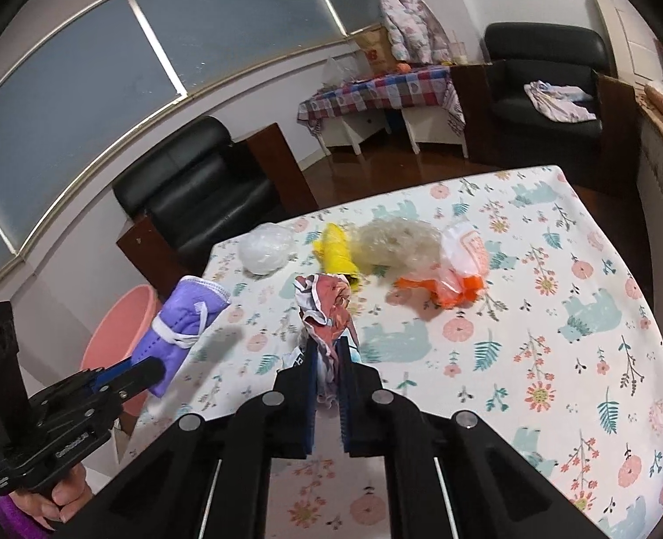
<question>The wrapper @ <329, 308> vs the mask @ <184, 323>: is the first one nearer the camera?</question>
<answer>Yes.</answer>
<question>From this vantage point, how far off is the bin @ <118, 331>? Use a full sentence.</question>
<answer>The depth of the bin @ <118, 331> is 40 centimeters.</answer>
<question>the plastic wad @ <266, 248> further from lens than the orange-and-white bag @ <456, 269></question>
<answer>Yes.</answer>
<question>Not the pixel distance, the real one: how far is the table @ <549, 331> from the yellow scrap @ <336, 252>? Use a full sentence.</question>
<answer>Measured point to point, the table @ <549, 331> and the yellow scrap @ <336, 252> are 20 centimeters apart.</answer>
<question>Is distance camera to the yellow scrap @ <336, 252> smaller than 50 centimeters?</question>
<answer>Yes.</answer>
<question>Point <501, 378> and point <448, 272>: which is further from the camera? Use a full sentence.</question>
<answer>Depth comparison of point <501, 378> and point <448, 272>: the farther is point <448, 272>.</answer>
